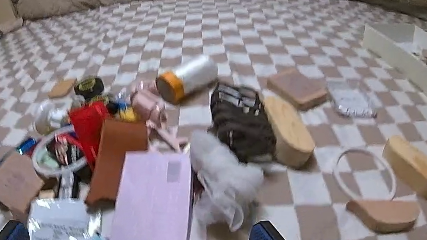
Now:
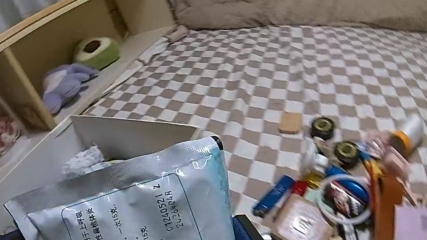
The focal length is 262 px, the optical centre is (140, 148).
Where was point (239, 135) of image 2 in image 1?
[10, 107]
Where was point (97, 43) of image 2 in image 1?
out of view
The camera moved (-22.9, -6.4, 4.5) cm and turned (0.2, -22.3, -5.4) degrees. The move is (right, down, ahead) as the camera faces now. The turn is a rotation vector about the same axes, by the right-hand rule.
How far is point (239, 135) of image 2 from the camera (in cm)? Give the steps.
Match in image 1: (10, 107)
Lens distortion: too large to triangulate
Estimated depth ≈ 45.7 cm
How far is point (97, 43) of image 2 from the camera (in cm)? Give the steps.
Match in image 1: out of view, so can't triangulate
Estimated depth ≈ 87.1 cm
